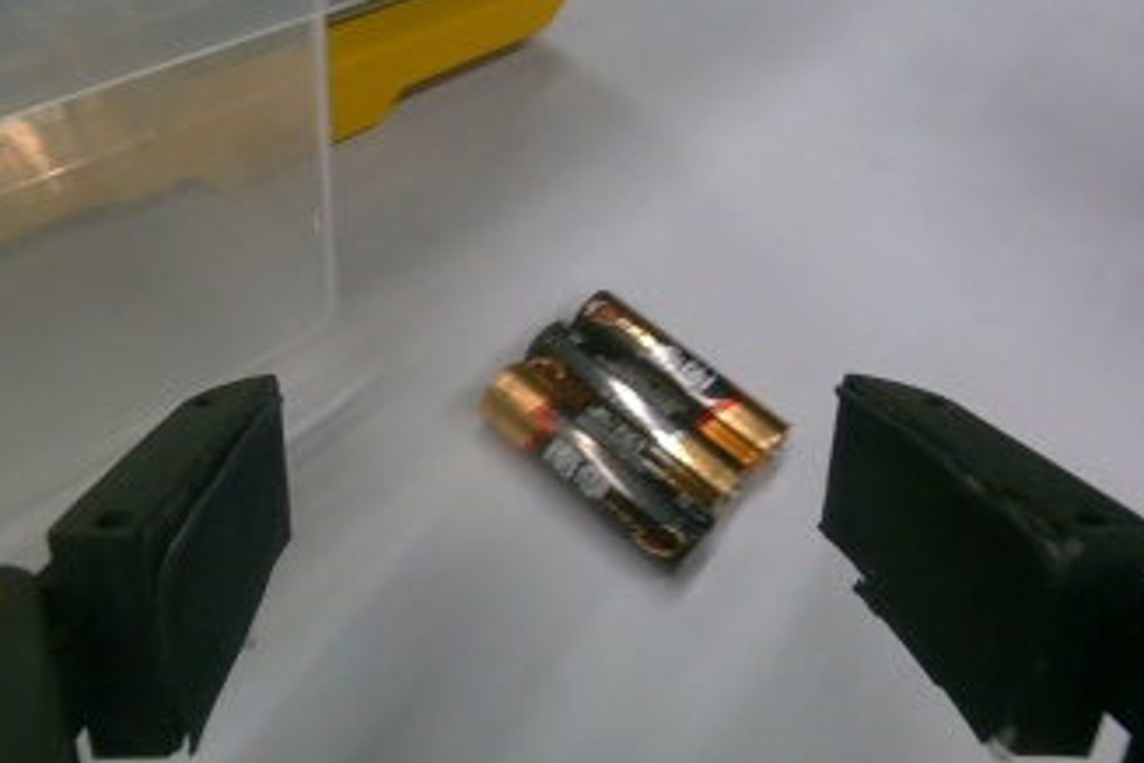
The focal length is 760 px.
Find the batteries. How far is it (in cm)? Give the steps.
Position in the image: (634, 425)
Opposite edges: (532, 340), (728, 499)
Size in the image = sqrt((728 - 532)^2 + (499 - 340)^2) = 252 px
Actual size: about 5.0 cm
Depth = focal length * actual size / size in the image = 760 * 5.0 / 252 = 15.1 cm
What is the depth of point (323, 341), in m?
0.169
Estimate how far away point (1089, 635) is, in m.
0.065
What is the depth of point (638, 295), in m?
0.188
